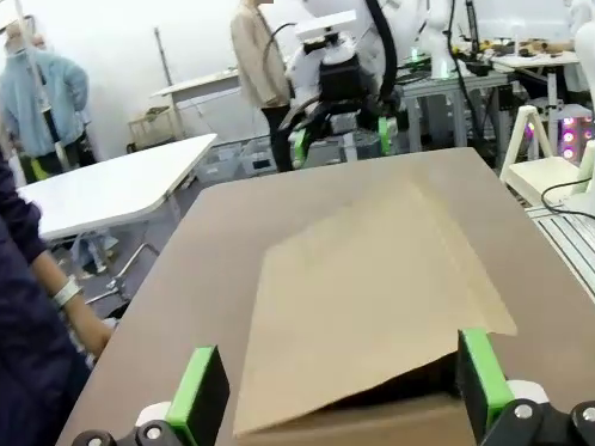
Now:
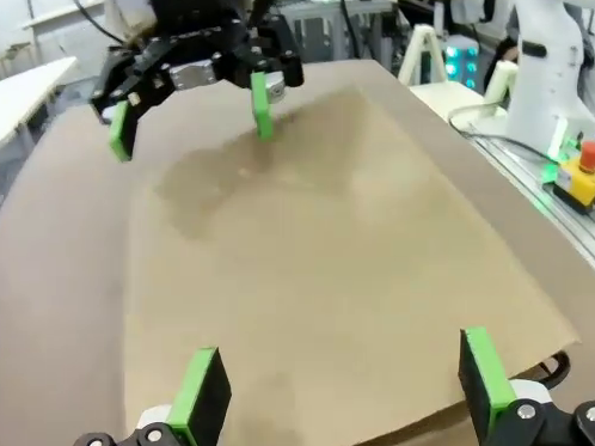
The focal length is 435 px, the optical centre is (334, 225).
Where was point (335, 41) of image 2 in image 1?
[455, 116]
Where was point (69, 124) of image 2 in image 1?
[215, 197]
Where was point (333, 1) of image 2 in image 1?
[452, 78]
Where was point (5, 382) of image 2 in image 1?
[154, 379]
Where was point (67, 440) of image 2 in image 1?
hidden
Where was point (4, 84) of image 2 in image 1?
[150, 153]
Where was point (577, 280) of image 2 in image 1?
[592, 339]
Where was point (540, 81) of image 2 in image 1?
out of view
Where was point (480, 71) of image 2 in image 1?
out of view
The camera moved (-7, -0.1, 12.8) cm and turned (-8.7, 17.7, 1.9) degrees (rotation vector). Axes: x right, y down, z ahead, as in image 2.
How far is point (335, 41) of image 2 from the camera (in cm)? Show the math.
Match in image 1: (455, 116)
Lens distortion: too large to triangulate
Estimated depth ≈ 212.8 cm
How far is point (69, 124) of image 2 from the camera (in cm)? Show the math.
Match in image 1: (215, 197)
Lens distortion: too large to triangulate
Estimated depth ≈ 61.4 cm
